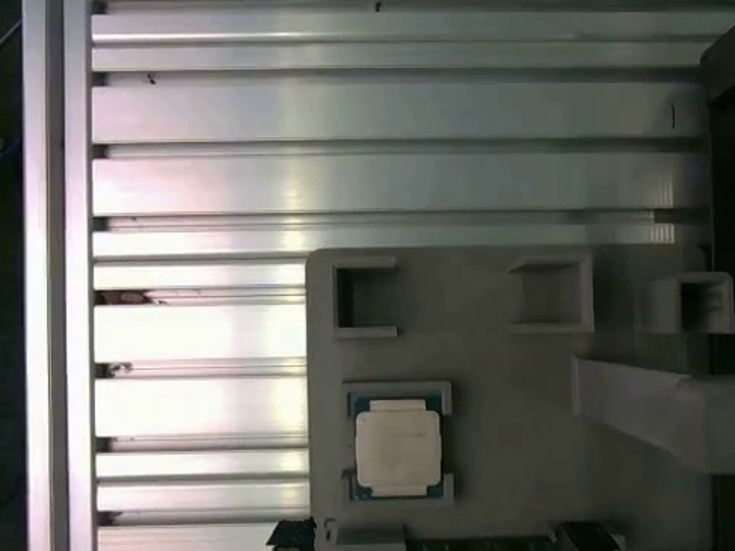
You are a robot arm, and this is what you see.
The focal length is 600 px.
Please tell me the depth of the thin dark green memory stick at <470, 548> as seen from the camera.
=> 29.7 centimetres.
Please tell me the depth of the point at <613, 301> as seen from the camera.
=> 31.4 centimetres.
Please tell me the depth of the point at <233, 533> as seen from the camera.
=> 31.8 centimetres.
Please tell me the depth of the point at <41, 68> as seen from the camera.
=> 33.7 centimetres.
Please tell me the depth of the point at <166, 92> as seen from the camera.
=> 33.5 centimetres.
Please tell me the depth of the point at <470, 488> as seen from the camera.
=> 30.9 centimetres.
